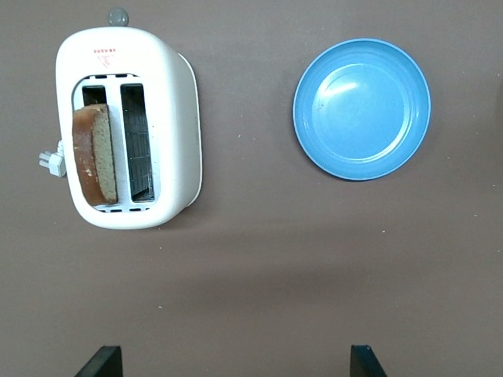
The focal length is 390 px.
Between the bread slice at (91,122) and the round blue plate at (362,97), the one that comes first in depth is the bread slice.
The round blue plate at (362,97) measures one hundred ninety-eight millimetres across.
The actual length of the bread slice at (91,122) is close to ninety-nine millimetres.
